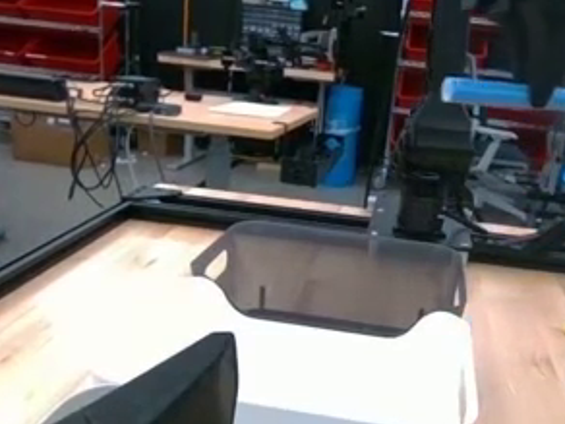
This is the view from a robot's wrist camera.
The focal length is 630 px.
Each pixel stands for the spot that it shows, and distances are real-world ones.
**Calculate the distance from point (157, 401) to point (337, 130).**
About 418.4 cm, straight-line.

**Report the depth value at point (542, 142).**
408.4 cm.

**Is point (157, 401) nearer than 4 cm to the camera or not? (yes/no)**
no

